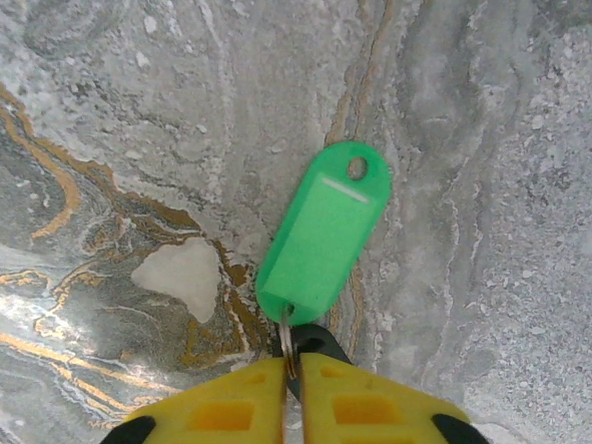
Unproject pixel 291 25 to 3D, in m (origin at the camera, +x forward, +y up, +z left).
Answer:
(0.084, 0.042, 0.001)

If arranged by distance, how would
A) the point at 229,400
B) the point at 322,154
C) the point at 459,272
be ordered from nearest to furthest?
the point at 229,400 < the point at 322,154 < the point at 459,272

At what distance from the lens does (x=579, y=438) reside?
0.151 metres

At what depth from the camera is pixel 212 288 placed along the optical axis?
9.4cm

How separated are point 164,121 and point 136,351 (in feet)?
0.179

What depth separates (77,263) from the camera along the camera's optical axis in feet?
0.276

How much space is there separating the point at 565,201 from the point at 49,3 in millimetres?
139

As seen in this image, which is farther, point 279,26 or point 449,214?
point 449,214

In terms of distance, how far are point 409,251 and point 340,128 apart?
39mm

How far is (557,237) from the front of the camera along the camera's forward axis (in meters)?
0.121

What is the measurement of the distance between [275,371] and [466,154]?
73 mm

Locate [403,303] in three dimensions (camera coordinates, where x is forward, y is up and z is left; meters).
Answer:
(0.111, -0.023, -0.030)

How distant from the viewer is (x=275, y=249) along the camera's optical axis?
0.305 ft

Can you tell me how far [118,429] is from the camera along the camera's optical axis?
0.061 meters

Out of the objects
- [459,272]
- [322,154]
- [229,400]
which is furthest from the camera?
[459,272]

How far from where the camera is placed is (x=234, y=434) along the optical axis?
60mm

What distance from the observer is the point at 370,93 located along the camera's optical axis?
0.304 feet

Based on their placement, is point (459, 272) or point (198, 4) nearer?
point (198, 4)

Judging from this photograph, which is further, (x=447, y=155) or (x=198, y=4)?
(x=447, y=155)

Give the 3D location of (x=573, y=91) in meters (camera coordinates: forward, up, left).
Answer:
(0.109, 0.036, -0.077)

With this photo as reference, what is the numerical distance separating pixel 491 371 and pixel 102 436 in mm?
117

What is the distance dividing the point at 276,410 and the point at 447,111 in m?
0.080

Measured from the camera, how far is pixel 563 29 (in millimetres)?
103
